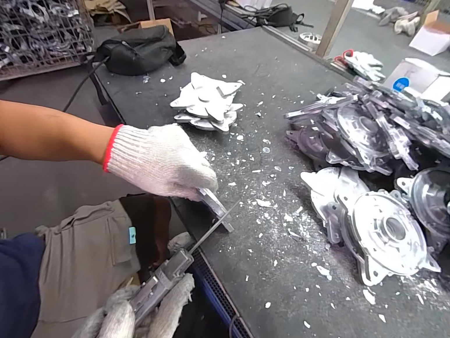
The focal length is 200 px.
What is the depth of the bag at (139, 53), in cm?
68.2
